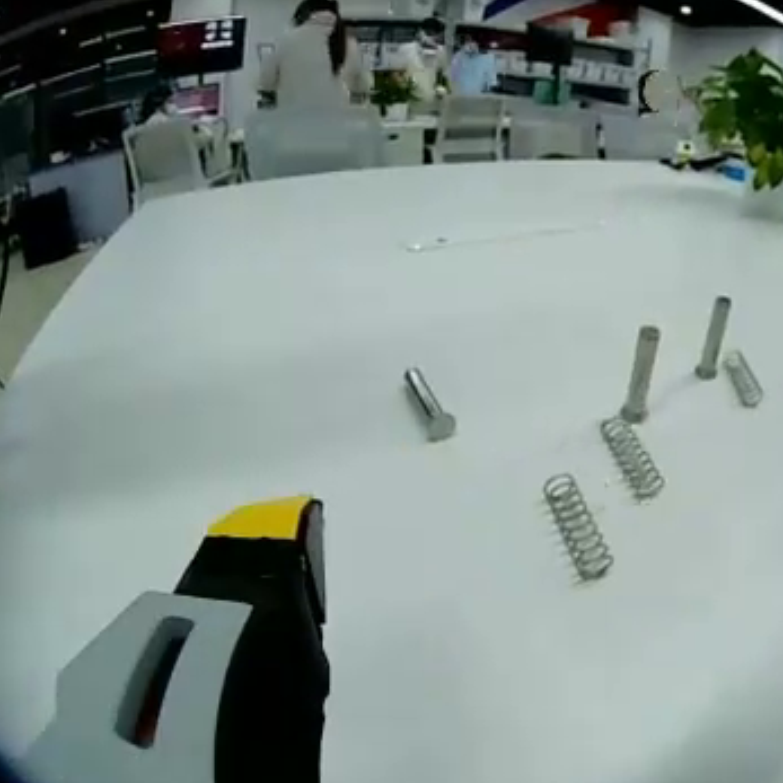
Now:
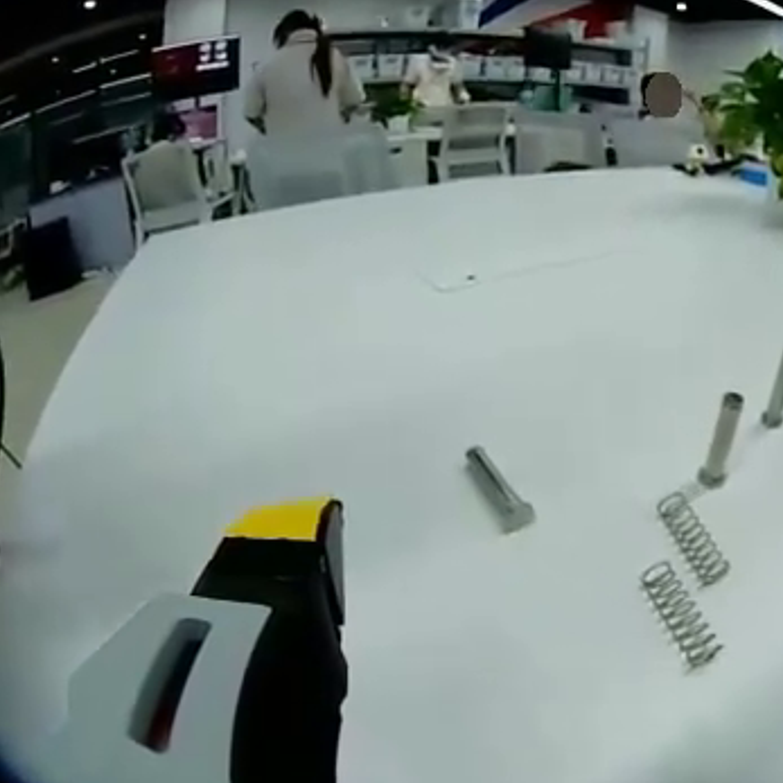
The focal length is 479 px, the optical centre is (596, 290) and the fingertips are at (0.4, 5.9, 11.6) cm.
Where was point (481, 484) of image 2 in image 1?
[413, 400]
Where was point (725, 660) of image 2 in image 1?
[617, 574]
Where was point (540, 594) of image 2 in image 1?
[450, 495]
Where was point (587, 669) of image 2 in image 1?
[481, 566]
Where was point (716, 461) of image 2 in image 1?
[637, 399]
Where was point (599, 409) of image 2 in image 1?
[537, 351]
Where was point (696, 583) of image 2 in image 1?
[628, 497]
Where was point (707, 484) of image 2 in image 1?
[629, 419]
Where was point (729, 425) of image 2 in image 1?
[647, 360]
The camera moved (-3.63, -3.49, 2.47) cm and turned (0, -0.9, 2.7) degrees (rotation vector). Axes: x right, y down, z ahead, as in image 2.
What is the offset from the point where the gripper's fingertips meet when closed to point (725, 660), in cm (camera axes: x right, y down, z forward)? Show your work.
Same point in image 1: (617, 574)
Lens distortion: too large to triangulate
Estimated depth: about 15.0 cm
Right of the camera: about 5.4 cm
Down from the camera: about 15.4 cm
From the fingertips = (right, down, depth) - fingertips = (5.4, 15.4, 15.0) - (0.4, 5.9, 11.6) = (5.0, 9.5, 3.4) cm
Is that point where the fingertips would close? no
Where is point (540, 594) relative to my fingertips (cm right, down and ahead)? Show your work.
Same point in image 1: (450, 495)
Lens distortion: too large to triangulate
Estimated depth: about 18.2 cm
Right of the camera: about -2.5 cm
Down from the camera: about 13.6 cm
From the fingertips = (right, down, depth) - fingertips = (-2.5, 13.6, 18.2) - (0.4, 5.9, 11.6) = (-2.9, 7.7, 6.6) cm
Is that point where the fingertips would close? no
